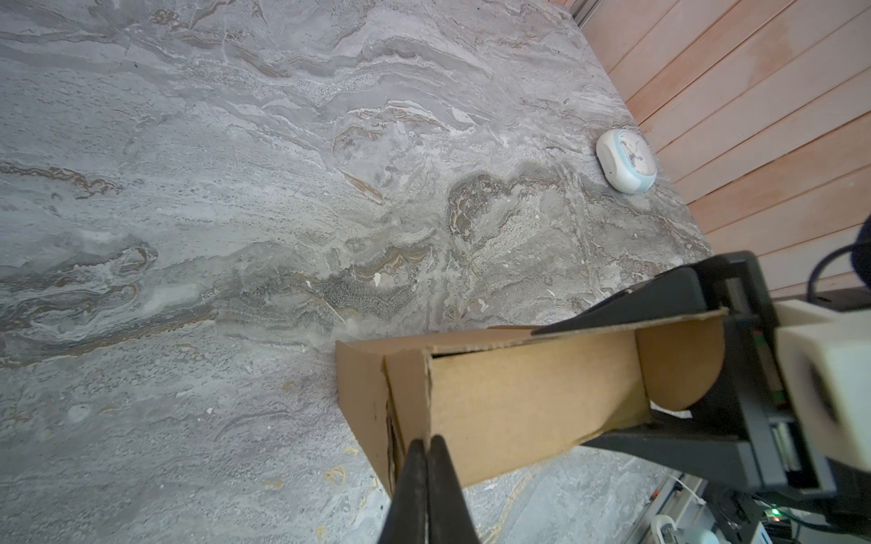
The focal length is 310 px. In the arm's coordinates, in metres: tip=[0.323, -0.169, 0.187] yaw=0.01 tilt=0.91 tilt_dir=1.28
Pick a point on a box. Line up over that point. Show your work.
Box: pixel (518, 395)
Where the gripper would land: (399, 449)
Error right in the picture ≈ 0.052 m
Error up in the picture ≈ 0.018 m
Picture right, in the arm's axes = (cos(yaw), sin(yaw)) = (cos(0.01), sin(0.01)) = (1.000, 0.010)
Picture up, in the arm's axes = (-sin(yaw), cos(yaw)) = (-0.010, 1.000)
Move = error right × picture right + error up × picture up = 0.052 × (1.000, 0.010) + 0.018 × (-0.010, 1.000) = (0.052, 0.019) m
Goal = tip + move = (0.323, -0.169) + (0.052, 0.019) = (0.375, -0.150) m
Distance to move = √(0.052² + 0.019²) = 0.055 m
Lined up already (within 0.02 m)? 0.055 ≥ 0.02, so no
